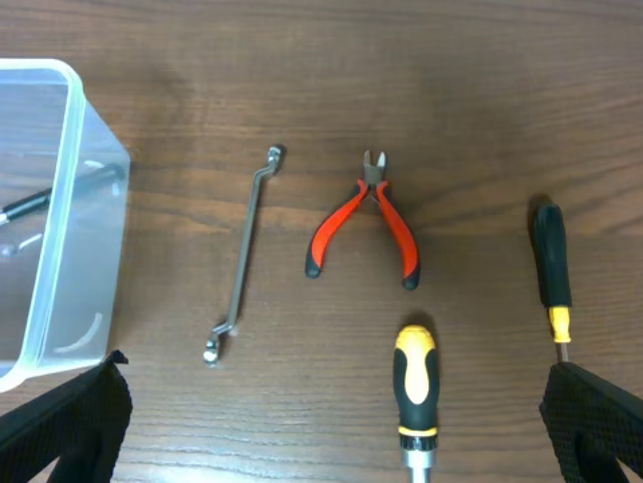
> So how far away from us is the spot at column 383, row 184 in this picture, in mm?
327 mm
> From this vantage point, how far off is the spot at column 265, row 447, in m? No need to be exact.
0.29 m
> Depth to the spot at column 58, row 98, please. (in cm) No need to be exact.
28 cm
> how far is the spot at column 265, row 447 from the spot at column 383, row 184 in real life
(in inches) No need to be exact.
8 in
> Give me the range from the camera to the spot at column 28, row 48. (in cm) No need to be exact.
38 cm
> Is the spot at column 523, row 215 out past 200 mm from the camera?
yes
